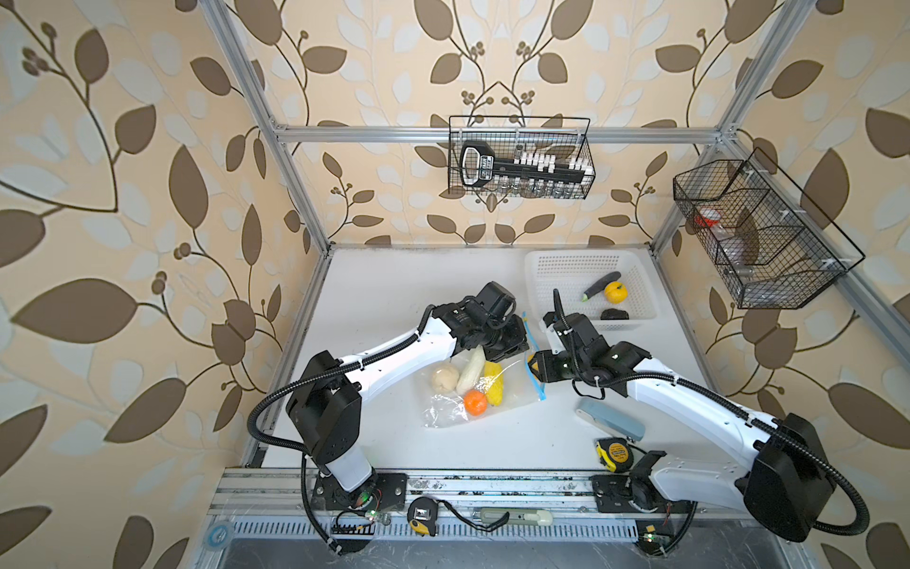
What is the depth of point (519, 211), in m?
1.148
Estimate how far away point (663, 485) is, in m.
0.618
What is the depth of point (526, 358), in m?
0.790
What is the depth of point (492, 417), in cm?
85.1
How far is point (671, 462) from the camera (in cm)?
62.7
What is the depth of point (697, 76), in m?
0.840
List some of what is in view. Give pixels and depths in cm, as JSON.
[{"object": "beige potato toy", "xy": [445, 379], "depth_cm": 87.1}, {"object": "orange toy fruit", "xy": [476, 401], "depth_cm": 83.6}, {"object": "clear zip bag blue zipper", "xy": [469, 387], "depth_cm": 87.8}, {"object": "yellow orange with green stem", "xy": [616, 292], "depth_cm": 102.5}, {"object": "white plastic perforated basket", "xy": [586, 283], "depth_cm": 112.0}, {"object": "pale green utility knife", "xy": [503, 516], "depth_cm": 72.1}]
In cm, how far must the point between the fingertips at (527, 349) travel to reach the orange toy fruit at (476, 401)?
18.0
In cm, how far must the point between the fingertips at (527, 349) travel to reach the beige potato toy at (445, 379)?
22.4
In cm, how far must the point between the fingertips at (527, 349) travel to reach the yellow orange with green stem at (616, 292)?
39.7
